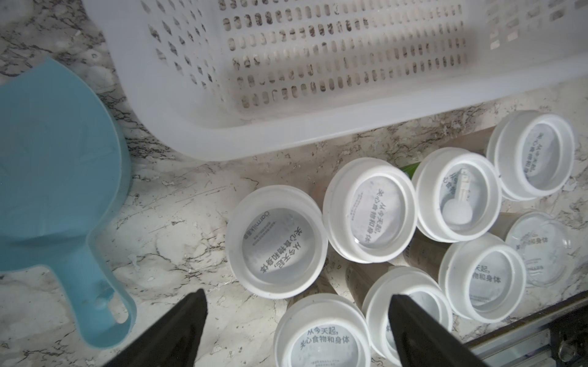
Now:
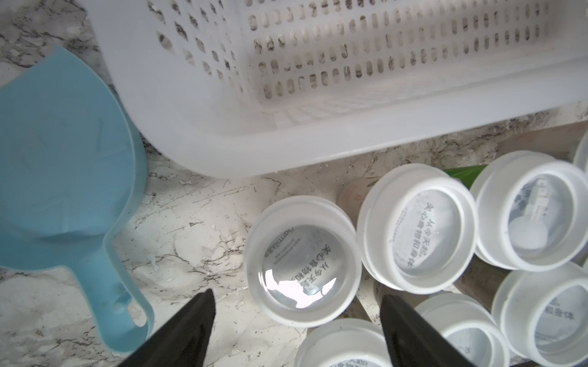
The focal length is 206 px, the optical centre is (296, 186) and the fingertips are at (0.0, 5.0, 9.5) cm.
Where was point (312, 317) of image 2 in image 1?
[287, 288]
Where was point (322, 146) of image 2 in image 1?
[288, 135]
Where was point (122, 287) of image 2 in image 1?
[104, 283]
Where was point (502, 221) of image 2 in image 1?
[434, 200]
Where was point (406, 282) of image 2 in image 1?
[364, 252]
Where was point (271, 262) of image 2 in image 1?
[250, 243]
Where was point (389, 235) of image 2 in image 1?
[347, 212]
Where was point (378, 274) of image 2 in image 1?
[341, 248]
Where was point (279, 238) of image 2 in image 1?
[256, 221]
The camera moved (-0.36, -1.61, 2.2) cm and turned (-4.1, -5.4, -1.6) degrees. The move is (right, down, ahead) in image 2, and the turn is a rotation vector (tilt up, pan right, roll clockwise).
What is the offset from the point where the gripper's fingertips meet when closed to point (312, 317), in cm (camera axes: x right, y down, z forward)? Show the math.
Same point in image 1: (287, 288)
Lens distortion: small
Corrected for the turn = (287, 288) rotated by (4.1, 5.4, 1.6) degrees = (304, 270)
Parallax in y = 270 − 317 = -47 px
Pixels from centre = 270 − 186 = 84 px
Depth = (focal length × move down − pixels from centre × move ahead) / parallax = (206 × (-1.61) − 84 × 2.2) / (-47) = (-331.66 − 184.8) / (-47) = -516.46 / (-47) = 11.0 cm
Right of the camera ≈ 0.8 cm
Down from the camera ≈ 6.5 cm
Offset = (right, down, depth) − fingertips = (0.8, 6.5, 11.0) − (0.0, 5.0, 9.5) = (0.8, 1.5, 1.5) cm
Between the fingers? no
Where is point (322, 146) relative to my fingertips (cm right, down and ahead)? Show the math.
Same point in image 1: (288, 135)
Lens distortion: small
Corrected for the turn = (288, 135) rotated by (4.1, 5.4, 1.6) degrees = (309, 119)
Parallax in y = 119 − 146 = -27 px
Pixels from centre = 119 − 186 = -67 px
Depth = (focal length × move down − pixels from centre × move ahead) / parallax = (206 × (-1.61) − (-67) × 2.2) / (-27) = (-331.66 − (-147.4)) / (-27) = -184.26 / (-27) = 6.8 cm
Right of the camera = (x − centre x) × depth / focal length = (322 − 296) × 6.8 / 206 = 0.9 cm
Down from the camera = (y − centre y) × depth / focal length = (146 − 186) × 6.8 / 206 = -1.3 cm
Offset = (right, down, depth) − fingertips = (0.9, -1.3, 6.8) − (0.0, 5.0, 9.5) = (0.9, -6.3, -2.7) cm
Between the fingers? no
